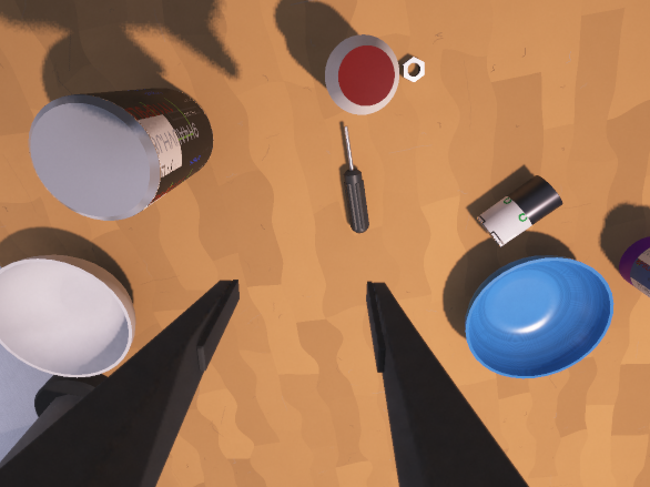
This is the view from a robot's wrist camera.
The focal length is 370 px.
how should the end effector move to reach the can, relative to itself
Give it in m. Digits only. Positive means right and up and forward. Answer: -0.11, 0.04, 0.09
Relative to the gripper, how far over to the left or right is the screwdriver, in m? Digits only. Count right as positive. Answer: 0.03
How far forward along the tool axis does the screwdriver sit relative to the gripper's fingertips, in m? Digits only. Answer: 0.19
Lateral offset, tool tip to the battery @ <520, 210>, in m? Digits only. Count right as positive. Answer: 0.17
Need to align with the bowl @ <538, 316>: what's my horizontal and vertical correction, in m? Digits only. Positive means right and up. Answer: 0.22, -0.15
